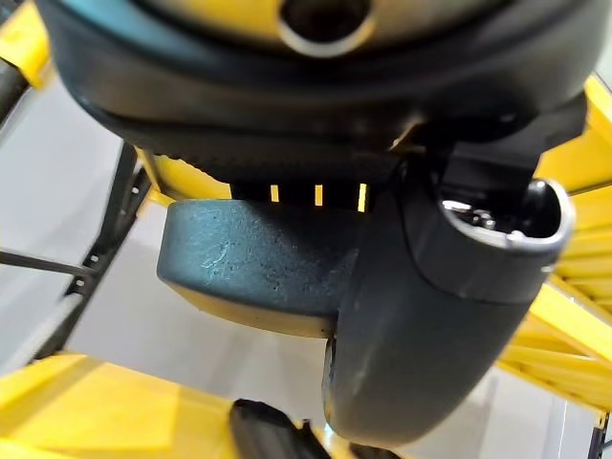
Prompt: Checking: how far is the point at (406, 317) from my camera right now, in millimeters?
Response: The point at (406, 317) sits about 63 mm away.

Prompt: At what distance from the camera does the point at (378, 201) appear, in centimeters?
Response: 6.6 cm from the camera.

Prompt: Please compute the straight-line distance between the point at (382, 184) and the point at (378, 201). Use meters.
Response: Just about 0.005 m.

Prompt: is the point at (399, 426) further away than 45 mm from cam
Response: yes

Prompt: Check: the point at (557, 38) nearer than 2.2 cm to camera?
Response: no

